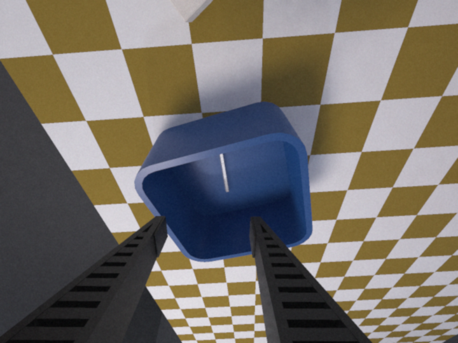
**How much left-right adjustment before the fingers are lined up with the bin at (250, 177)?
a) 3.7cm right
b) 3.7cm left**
a

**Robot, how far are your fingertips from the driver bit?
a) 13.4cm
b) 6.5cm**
a

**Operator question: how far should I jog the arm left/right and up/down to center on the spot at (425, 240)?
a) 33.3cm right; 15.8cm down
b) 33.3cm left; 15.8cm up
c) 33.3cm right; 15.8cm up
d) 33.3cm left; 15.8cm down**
a

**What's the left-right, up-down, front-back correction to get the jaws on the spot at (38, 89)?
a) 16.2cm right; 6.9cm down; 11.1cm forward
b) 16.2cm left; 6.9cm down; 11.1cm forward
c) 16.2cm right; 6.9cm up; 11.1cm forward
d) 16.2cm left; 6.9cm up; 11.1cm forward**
d

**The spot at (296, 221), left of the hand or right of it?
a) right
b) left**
a

